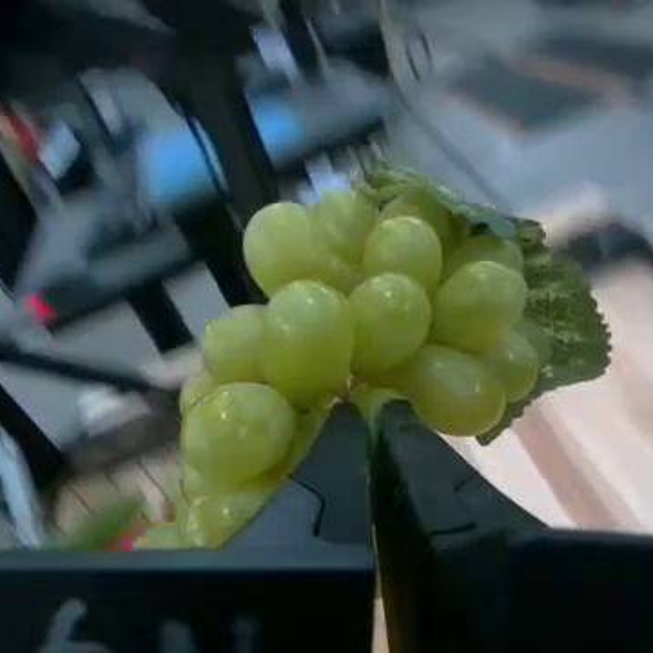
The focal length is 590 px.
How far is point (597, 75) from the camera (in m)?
3.125
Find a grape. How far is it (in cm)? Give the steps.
Location: (365, 345)
Opposite edges: (390, 274), (392, 368)
Apparent size = √((392 - 390)² + (368 - 274)²) = 94 px
Physical size ≈ 1.8 cm
Distance = focal length × physical size / apparent size = 590 × 1.8 / 94 = 11.3 cm
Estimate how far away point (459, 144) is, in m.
3.076
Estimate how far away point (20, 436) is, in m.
0.667
